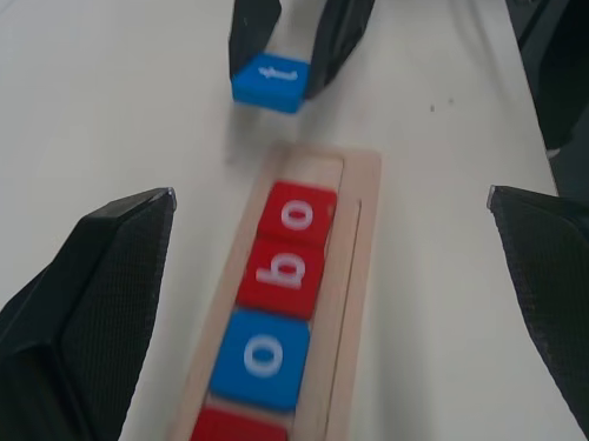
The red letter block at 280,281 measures 3.0 cm across.
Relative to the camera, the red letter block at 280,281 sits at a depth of 18.6 cm.
